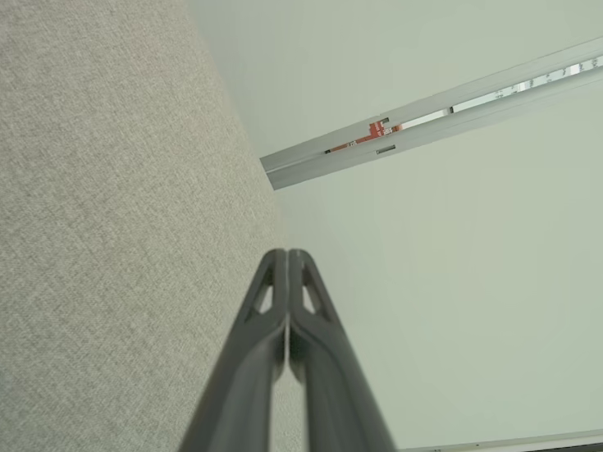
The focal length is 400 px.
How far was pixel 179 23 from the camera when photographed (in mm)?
340

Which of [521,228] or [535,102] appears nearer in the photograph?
[535,102]

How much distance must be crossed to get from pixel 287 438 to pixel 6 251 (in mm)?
247

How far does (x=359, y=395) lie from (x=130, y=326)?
161 mm

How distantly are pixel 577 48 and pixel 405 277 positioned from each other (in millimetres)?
509

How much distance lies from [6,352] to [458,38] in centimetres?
71.7

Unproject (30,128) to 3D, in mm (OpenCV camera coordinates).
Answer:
(-119, -43, 167)

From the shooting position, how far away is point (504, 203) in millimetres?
786

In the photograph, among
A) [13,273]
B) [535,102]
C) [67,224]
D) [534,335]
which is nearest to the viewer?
[13,273]

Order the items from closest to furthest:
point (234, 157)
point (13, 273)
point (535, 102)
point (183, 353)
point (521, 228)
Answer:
point (13, 273)
point (183, 353)
point (234, 157)
point (535, 102)
point (521, 228)

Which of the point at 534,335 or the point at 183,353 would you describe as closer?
the point at 183,353

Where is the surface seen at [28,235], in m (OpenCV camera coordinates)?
(-0.111, 0.004, 0.154)

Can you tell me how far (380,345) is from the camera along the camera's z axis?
1018mm

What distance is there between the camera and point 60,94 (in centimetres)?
18.7

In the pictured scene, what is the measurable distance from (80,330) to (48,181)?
67 mm

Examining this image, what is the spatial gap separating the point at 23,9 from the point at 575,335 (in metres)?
1.117

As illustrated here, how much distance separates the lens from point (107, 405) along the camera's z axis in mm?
168

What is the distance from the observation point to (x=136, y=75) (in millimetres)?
250

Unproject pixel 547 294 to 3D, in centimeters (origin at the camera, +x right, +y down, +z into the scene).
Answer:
(52.7, 14.8, 87.7)

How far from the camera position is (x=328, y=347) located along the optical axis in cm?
7.1

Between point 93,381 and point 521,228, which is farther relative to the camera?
point 521,228

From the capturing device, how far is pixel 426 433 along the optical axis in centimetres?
119.2

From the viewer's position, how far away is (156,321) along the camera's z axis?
0.680 ft
